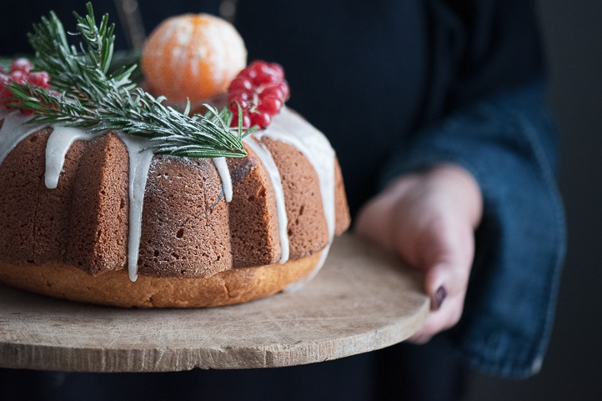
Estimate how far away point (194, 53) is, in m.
0.755
